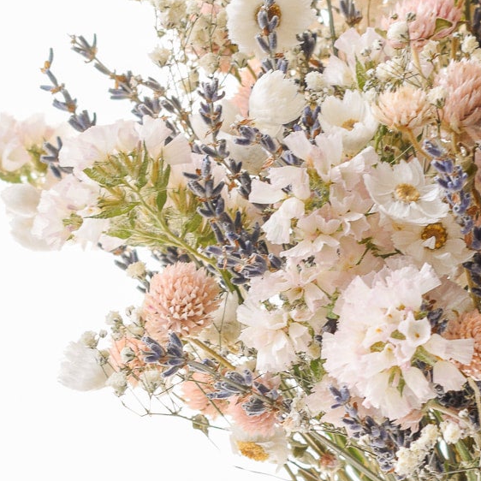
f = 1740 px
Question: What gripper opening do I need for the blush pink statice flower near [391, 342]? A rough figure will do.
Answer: The real-world width of the blush pink statice flower near [391, 342] is close to 0.04 m.

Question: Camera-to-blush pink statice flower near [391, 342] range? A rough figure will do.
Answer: The blush pink statice flower near [391, 342] is at a depth of 0.43 m.

